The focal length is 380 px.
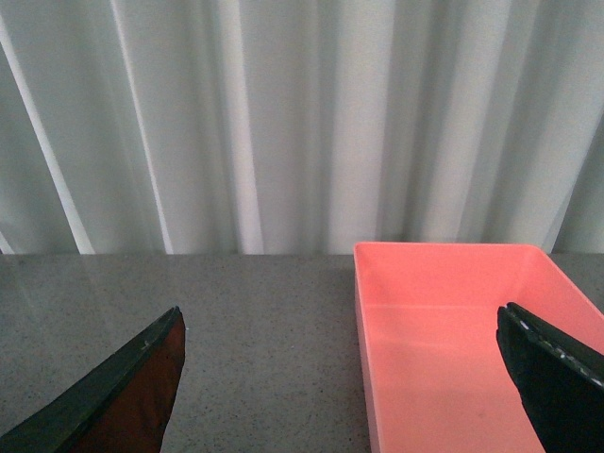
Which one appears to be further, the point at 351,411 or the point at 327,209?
the point at 327,209

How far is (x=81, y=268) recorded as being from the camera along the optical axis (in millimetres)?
656

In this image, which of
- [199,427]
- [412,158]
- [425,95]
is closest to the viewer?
[199,427]

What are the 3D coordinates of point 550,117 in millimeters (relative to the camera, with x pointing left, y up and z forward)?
(-371, 170, 556)

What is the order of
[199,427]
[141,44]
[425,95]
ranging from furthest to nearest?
[425,95] → [141,44] → [199,427]

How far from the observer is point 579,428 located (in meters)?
0.074

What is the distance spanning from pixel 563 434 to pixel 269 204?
0.578 metres

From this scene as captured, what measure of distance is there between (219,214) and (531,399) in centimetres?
65.1

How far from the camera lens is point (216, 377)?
1.474ft

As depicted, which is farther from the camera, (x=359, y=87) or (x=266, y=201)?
(x=266, y=201)

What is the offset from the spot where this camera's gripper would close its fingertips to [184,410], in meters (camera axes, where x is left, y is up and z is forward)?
(0.138, -0.175, 0.312)

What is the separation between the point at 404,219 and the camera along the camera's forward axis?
695 millimetres

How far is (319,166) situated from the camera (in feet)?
2.073

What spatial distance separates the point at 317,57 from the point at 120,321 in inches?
18.69

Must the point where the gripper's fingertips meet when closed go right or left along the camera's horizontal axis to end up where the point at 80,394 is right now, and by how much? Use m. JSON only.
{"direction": "left", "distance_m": 0.048}

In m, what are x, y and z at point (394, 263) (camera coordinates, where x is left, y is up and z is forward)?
(-0.130, -0.046, 0.533)

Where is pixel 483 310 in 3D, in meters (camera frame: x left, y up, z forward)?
(-0.265, -0.117, 0.547)

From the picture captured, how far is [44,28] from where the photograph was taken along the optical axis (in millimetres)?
511

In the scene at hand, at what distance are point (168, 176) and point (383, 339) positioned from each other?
1.373 ft

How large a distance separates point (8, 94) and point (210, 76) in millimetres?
317

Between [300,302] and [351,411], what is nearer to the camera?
[351,411]

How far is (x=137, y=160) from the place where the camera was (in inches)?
24.99

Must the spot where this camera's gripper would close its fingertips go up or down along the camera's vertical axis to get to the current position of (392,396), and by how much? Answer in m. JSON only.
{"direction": "down", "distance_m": 0.165}

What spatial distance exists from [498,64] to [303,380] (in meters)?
0.492

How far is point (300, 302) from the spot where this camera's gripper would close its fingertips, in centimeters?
47.7

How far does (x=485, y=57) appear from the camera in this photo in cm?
50.0

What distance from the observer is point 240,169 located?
607 millimetres
